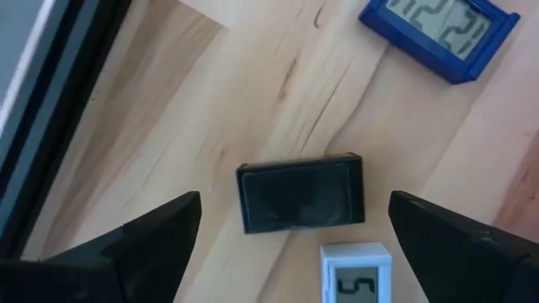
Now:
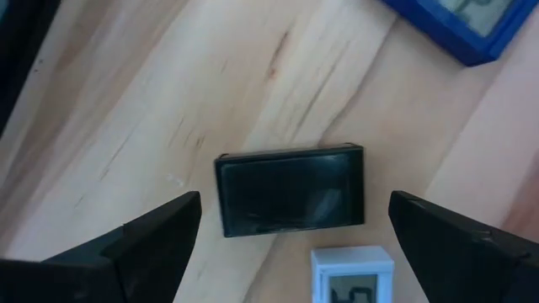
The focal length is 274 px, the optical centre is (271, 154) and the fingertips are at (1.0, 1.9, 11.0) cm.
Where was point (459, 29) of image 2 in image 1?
[441, 54]
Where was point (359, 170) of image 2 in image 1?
[358, 176]
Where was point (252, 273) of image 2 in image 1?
[269, 265]
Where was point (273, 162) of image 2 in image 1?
[285, 170]
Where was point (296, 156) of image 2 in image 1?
[304, 166]
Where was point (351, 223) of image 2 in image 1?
[353, 221]
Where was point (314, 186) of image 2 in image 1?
[319, 191]
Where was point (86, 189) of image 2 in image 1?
[131, 195]
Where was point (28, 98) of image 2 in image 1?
[86, 121]
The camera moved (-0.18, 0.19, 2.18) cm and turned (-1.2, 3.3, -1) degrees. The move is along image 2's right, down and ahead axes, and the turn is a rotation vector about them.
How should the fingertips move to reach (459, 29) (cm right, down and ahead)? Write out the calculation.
In image 1: (441, 54)
Lens distortion: small
With the camera's turn undone = (441, 54) rotated by (1.2, -3.3, 1) degrees = (423, 54)
Disparity in x = 423 − 459 = -36 px
Pixels from centre = 423 − 271 = 152 px
Depth = (focal length × move right − pixels from centre × move ahead) ÷ disparity = (274 × (-0.18) − 152 × 2.18) ÷ (-36) = (-49.32 − 331.36) ÷ (-36) = -380.68 ÷ (-36) = 10.6 cm
Right of the camera = (x − centre x) × depth ÷ focal length = (459 − 271) × 10.6 ÷ 274 = 7.3 cm
Down from the camera = (y − centre y) × depth ÷ focal length = (29 − 154) × 10.6 ÷ 274 = -4.8 cm
From the fingertips = (right, down, depth) − fingertips = (7.3, -4.8, 10.6) − (1.0, 1.9, 11.0) = (6.3, -6.7, -0.4) cm
Would closing now pinch that exact spot? no
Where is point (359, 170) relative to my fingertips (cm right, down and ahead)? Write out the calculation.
In image 1: (358, 176)
Lens distortion: small
With the camera's turn undone = (358, 176) rotated by (1.2, -3.3, 1) degrees = (340, 171)
Disparity in x = 340 − 359 = -19 px
Pixels from centre = 340 − 271 = 69 px
Depth = (focal length × move right − pixels from centre × move ahead) ÷ disparity = (274 × (-0.18) − 69 × 2.18) ÷ (-19) = (-49.32 − 150.42) ÷ (-19) = -199.74 ÷ (-19) = 10.5 cm
Right of the camera = (x − centre x) × depth ÷ focal length = (359 − 271) × 10.5 ÷ 274 = 3.4 cm
Down from the camera = (y − centre y) × depth ÷ focal length = (170 − 154) × 10.5 ÷ 274 = 0.6 cm
From the fingertips = (right, down, depth) − fingertips = (3.4, 0.6, 10.5) − (1.0, 1.9, 11.0) = (2.4, -1.3, -0.5) cm
Would closing now pinch that exact spot? maybe
